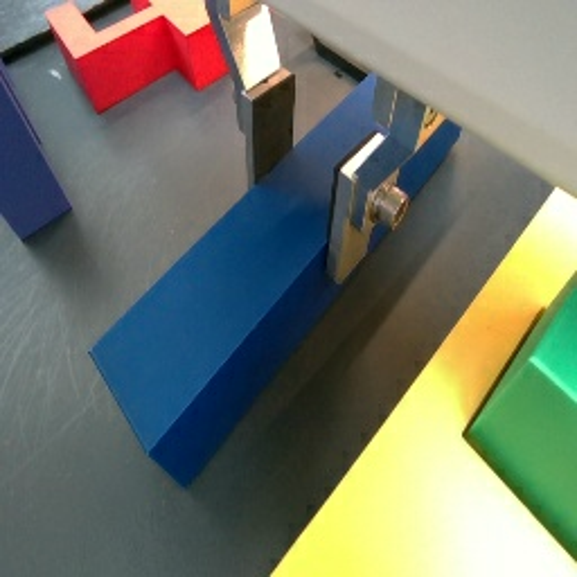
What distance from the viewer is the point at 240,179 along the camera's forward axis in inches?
8.14

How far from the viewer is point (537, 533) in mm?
72

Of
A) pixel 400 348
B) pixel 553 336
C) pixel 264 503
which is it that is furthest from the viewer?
pixel 400 348

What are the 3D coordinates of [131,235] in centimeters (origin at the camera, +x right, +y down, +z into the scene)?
(-8.2, -2.3, 19.2)

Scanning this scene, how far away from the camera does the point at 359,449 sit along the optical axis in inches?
5.30

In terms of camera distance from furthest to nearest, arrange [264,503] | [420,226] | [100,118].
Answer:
1. [100,118]
2. [420,226]
3. [264,503]

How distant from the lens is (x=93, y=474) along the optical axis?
0.448 feet

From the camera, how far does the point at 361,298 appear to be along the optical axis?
0.540 ft

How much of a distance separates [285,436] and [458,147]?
0.537 ft

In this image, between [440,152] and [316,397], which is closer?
[316,397]

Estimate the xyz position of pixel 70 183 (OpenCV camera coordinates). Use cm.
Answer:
(-12.9, -4.9, 21.5)

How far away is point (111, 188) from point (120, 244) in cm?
3.8

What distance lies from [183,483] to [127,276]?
0.09 metres

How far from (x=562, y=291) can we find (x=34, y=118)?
307 mm

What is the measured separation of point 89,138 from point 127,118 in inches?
1.06

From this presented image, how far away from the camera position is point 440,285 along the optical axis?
16.5 cm

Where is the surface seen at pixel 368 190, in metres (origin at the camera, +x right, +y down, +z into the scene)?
(0.029, -0.025, 0.117)

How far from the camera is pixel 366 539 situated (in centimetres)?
7.3

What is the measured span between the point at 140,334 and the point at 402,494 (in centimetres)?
10.0

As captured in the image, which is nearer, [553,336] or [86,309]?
[553,336]

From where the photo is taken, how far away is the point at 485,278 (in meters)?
0.17

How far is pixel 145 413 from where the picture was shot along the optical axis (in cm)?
11.9

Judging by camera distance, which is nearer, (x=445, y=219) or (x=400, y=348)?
(x=400, y=348)
